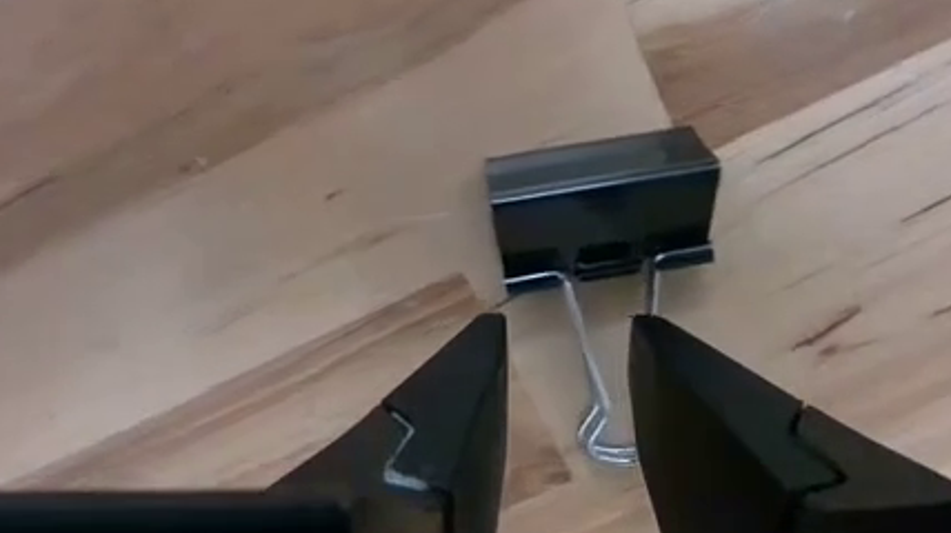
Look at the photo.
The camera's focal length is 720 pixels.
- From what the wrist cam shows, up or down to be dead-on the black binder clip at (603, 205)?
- Up
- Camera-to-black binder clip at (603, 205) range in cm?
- 10.5 cm
